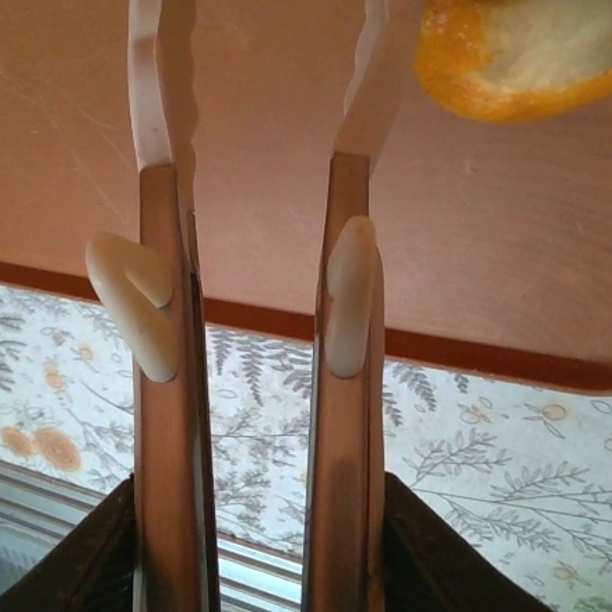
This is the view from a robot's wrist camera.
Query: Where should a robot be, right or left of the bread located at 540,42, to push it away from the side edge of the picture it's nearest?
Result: right
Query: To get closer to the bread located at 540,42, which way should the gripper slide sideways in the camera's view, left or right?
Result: right
